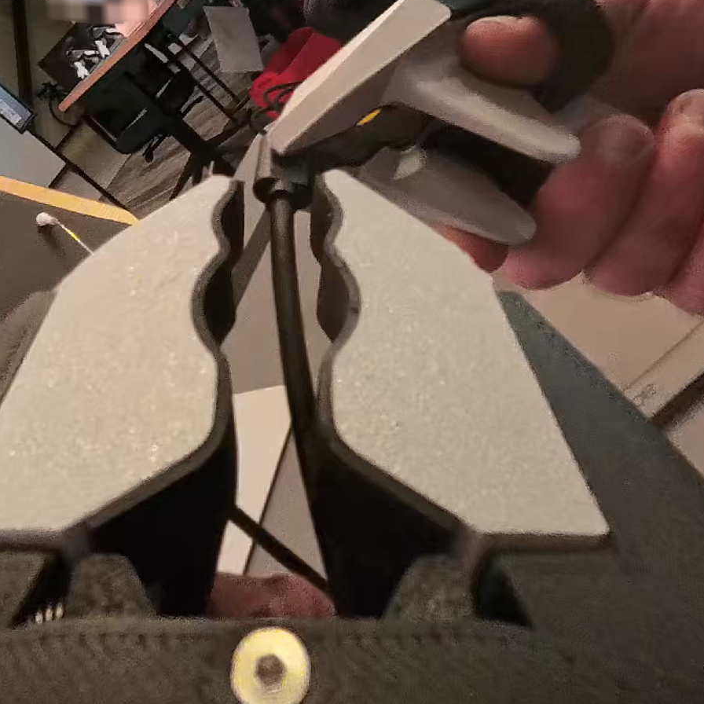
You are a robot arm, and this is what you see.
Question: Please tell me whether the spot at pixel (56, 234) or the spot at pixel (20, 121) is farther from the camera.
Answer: The spot at pixel (20, 121).

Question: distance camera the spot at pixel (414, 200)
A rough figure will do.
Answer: 7 inches.

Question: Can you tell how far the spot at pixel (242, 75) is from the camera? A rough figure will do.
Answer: 167 inches.

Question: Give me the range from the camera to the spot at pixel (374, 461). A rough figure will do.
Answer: 3 inches.

